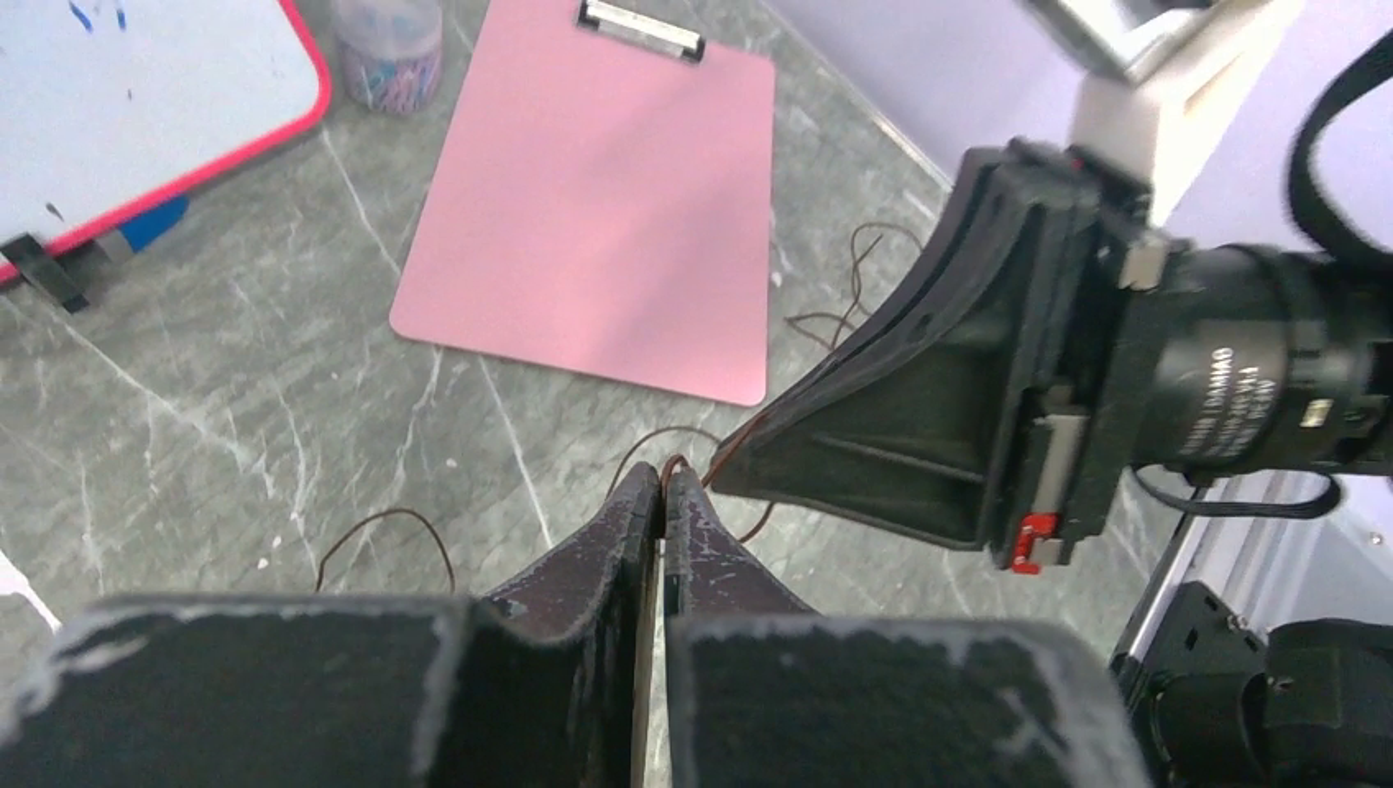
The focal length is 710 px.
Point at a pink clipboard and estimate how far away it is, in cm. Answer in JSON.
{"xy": [587, 263], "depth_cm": 43.5}
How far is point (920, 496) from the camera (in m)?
0.205
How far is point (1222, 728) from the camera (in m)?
0.366
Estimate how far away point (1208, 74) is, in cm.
13.9
